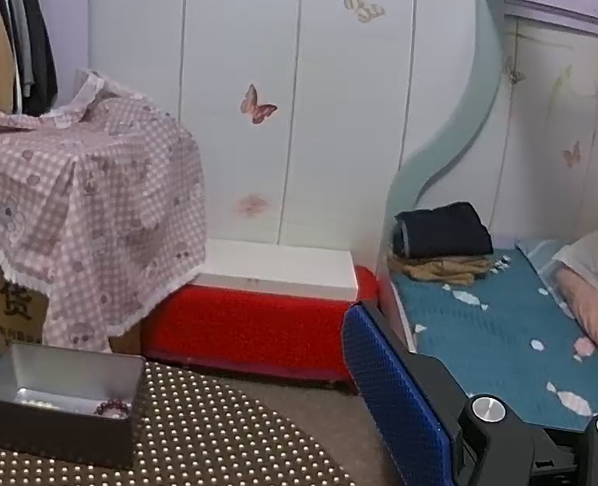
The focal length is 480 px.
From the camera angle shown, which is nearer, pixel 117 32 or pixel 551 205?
pixel 117 32

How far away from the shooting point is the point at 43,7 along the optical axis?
1.39 metres

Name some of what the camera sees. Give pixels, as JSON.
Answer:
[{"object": "bracelet", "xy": [114, 406]}]

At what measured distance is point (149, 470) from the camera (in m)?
0.40

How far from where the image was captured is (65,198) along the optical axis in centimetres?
93.8

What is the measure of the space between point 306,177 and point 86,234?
92.1cm

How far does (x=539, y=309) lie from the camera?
1.39 m

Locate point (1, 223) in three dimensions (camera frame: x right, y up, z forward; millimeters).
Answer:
(-689, 33, 970)

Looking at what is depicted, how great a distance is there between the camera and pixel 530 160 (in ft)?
5.49

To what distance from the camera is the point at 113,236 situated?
1.08 metres

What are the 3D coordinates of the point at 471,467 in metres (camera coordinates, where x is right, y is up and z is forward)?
(0.035, -0.041, 0.079)

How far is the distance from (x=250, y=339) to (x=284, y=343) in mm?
112

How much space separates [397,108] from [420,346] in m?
0.85

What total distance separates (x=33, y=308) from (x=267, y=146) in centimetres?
96.9

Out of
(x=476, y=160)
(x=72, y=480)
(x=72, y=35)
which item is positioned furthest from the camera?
(x=476, y=160)

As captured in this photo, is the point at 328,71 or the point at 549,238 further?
the point at 549,238

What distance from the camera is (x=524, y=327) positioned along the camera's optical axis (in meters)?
1.28

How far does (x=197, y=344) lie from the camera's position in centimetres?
154.8
